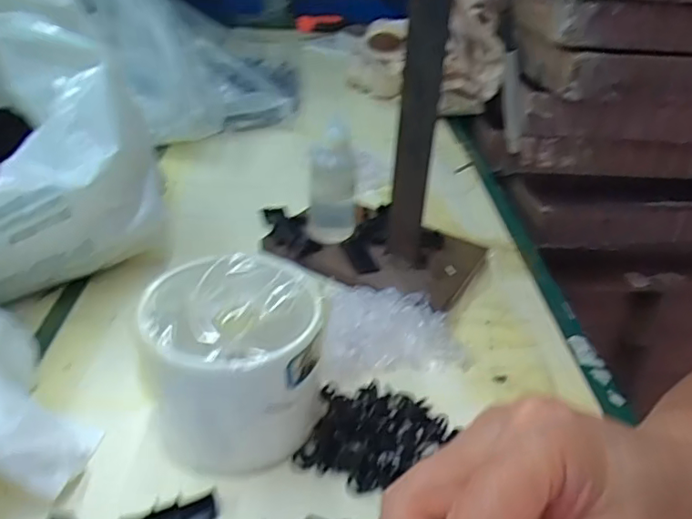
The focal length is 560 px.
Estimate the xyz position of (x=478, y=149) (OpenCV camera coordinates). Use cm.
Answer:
(15.5, -12.9, 65.2)

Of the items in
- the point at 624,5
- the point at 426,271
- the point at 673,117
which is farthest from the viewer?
the point at 673,117

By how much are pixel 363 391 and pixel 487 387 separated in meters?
0.08

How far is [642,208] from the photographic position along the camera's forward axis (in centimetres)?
65.3

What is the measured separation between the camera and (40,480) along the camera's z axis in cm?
24.0

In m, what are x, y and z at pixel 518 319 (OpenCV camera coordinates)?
(0.118, 0.041, 0.381)

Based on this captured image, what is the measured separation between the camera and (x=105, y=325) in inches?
13.85

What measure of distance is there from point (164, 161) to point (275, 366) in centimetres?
34.0

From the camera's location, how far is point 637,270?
743mm

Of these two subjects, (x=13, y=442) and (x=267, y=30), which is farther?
(x=267, y=30)

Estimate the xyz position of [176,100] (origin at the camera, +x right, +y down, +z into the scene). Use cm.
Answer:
(-17.0, -15.9, 55.7)

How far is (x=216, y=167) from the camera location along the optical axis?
21.54 inches

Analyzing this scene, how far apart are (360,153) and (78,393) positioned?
367mm

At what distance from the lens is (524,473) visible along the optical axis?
154 millimetres

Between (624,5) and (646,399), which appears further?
(646,399)

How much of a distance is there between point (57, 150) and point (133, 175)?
4.5 cm

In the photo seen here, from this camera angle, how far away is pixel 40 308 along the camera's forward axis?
1.181 ft

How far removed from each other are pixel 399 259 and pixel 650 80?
407 millimetres

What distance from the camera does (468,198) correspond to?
53.0cm

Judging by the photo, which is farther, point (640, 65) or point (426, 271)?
point (640, 65)

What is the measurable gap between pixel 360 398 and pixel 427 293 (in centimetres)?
10.0

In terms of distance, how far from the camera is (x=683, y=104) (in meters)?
0.64

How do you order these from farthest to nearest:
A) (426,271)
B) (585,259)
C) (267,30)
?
(267,30), (585,259), (426,271)
